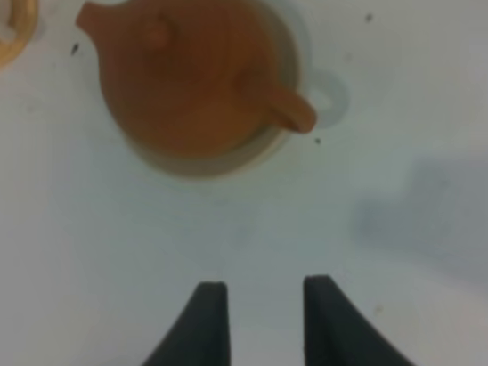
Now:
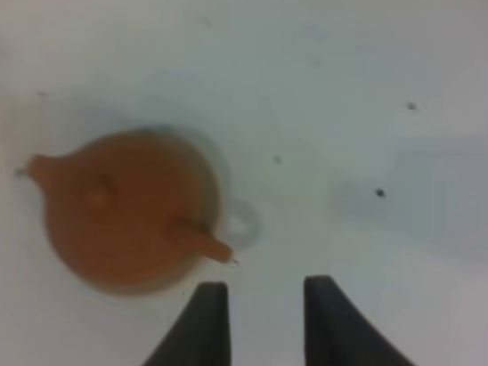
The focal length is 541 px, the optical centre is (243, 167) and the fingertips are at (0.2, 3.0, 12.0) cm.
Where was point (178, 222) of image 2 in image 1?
[250, 74]
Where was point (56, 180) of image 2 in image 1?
[109, 31]
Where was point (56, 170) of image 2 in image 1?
[109, 20]
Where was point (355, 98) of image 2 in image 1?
out of view
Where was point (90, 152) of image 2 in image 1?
out of view
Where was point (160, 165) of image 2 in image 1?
[229, 10]
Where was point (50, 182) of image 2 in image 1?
[102, 33]
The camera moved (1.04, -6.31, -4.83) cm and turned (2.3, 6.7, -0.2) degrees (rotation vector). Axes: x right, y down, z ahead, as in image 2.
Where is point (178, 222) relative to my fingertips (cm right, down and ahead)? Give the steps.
In image 1: (250, 74)
Lens distortion: small
Corrected for the turn = (250, 74) rotated by (-2.3, -6.7, 0.2) degrees = (187, 96)
Shift in y = 96 − 222 = -126 px
Pixels from centre = 96 − 167 = -71 px
Depth = (focal length × move down − pixels from centre × move ahead) / shift = (541 × (-6.31) − (-71) × (-4.83)) / (-126) = (-3413.71 − 342.93) / (-126) = -3756.64 / (-126) = 29.8 cm
Right of the camera = (x − centre x) × depth / focal length = (178 − 243) × 29.8 / 541 = -3.6 cm
Down from the camera = (y − centre y) × depth / focal length = (222 − 167) × 29.8 / 541 = 3.0 cm
From the fingertips = (right, down, depth) − fingertips = (-3.6, 3.0, 29.8) − (0.2, 3.0, 12.0) = (-3.8, 0.0, 17.8) cm
Between the fingers? no
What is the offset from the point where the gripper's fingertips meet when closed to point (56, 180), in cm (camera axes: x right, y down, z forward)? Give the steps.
In image 1: (109, 31)
Lens distortion: small
Corrected for the turn = (109, 31) rotated by (-2.3, -6.7, 0.2) degrees = (42, 49)
Shift in y = 49 − 180 = -131 px
Pixels from centre = 49 − 167 = -118 px
Depth = (focal length × move down − pixels from centre × move ahead) / shift = (541 × (-6.31) − (-118) × (-4.83)) / (-131) = (-3413.71 − 569.94) / (-131) = -3983.65 / (-131) = 30.4 cm
Right of the camera = (x − centre x) × depth / focal length = (56 − 243) × 30.4 / 541 = -10.5 cm
Down from the camera = (y − centre y) × depth / focal length = (180 − 167) × 30.4 / 541 = 0.7 cm
From the fingertips = (right, down, depth) − fingertips = (-10.5, 0.7, 30.4) − (0.2, 3.0, 12.0) = (-10.7, -2.3, 18.4) cm
Between the fingers? no
